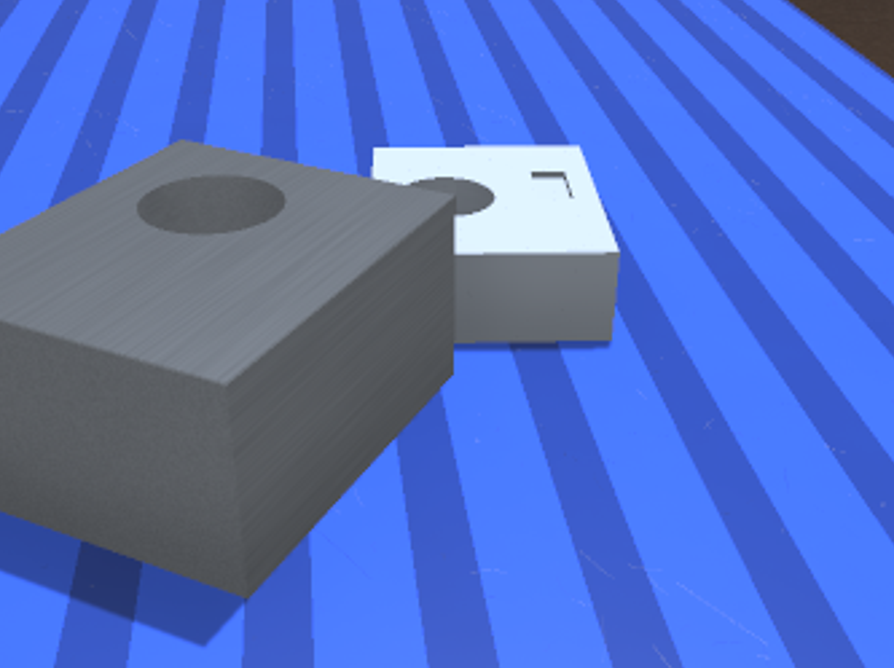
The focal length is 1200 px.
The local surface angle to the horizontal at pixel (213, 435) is 90°.
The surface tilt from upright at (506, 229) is 90°.
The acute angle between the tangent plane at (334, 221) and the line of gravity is 90°.
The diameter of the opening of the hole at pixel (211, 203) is 49 millimeters.
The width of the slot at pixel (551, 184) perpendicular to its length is 15 millimeters.
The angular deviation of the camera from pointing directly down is 60°.
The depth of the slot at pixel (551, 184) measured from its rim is 3 millimeters.
